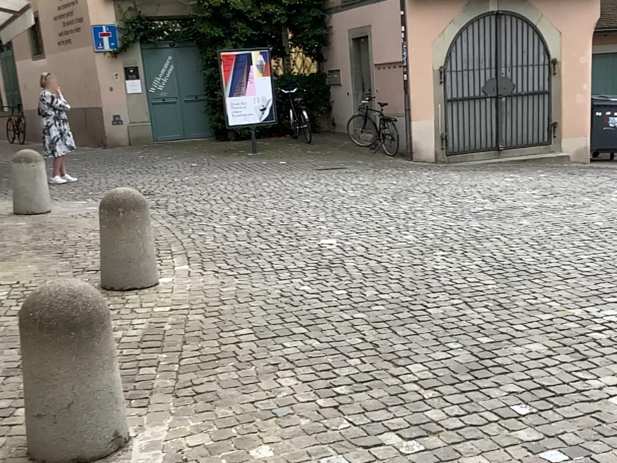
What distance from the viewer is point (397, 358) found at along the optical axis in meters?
4.36

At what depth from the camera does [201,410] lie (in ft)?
12.4

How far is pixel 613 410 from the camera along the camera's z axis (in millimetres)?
3618

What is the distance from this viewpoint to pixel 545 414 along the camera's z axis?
360 centimetres

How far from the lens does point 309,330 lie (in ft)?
15.9

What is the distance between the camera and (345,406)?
3.75 metres

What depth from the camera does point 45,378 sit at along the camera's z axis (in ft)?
11.0

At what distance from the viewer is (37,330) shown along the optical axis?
335 cm
